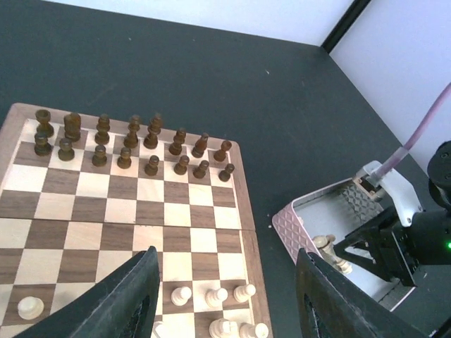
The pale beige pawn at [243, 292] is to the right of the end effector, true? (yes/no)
yes
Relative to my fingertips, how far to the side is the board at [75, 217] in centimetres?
15.1 centimeters left
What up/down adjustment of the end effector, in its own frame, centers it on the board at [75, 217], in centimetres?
8.7 centimeters down
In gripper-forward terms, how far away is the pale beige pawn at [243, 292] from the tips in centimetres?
about 12.6 centimeters
